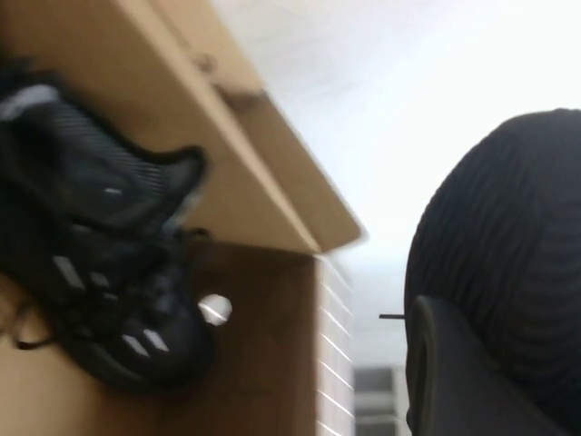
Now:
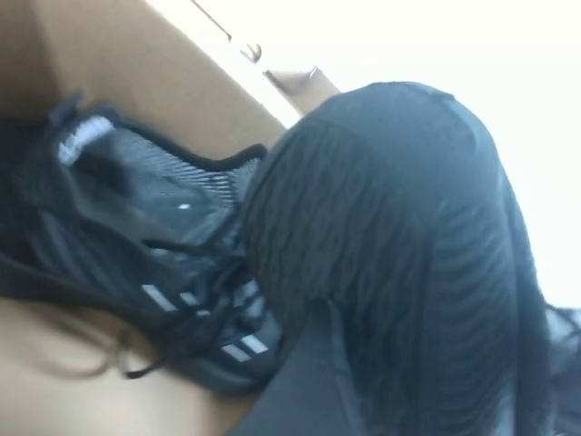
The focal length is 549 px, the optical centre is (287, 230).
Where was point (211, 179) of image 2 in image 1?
[143, 169]
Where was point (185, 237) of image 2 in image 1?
[108, 219]
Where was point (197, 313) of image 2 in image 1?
[104, 296]
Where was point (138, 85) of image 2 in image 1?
[90, 64]
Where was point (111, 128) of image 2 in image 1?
[55, 99]
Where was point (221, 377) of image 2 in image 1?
[115, 366]
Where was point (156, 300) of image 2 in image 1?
[64, 274]
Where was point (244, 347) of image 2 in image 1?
[144, 341]
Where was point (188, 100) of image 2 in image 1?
[137, 89]
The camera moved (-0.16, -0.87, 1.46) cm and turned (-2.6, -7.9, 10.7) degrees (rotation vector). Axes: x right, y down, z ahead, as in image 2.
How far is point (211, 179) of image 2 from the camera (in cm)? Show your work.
In image 1: (143, 169)
Lens distortion: small
Without the rotation = (143, 169) rotated by (2.6, 7.9, -10.7) degrees = (210, 166)
Disparity in y = 166 - 179 = -13 px
Pixels from centre = 166 - 230 = -64 px
Depth = (focal length * move down - pixels from centre * move ahead) / disparity = (549 * (-0.87) - (-64) * 1.46) / (-13) = (-477.63 - (-93.44)) / (-13) = -384.19 / (-13) = 29.6 cm
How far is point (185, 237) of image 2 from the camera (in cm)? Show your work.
In image 1: (108, 219)
Lens distortion: small
Without the rotation = (108, 219) rotated by (2.6, 7.9, -10.7) degrees = (187, 220)
Disparity in y = 220 - 237 = -17 px
Pixels from centre = 220 - 230 = -10 px
Depth = (focal length * move down - pixels from centre * move ahead) / disparity = (549 * (-0.87) - (-10) * 1.46) / (-17) = (-477.63 - (-14.6)) / (-17) = -463.03 / (-17) = 27.2 cm
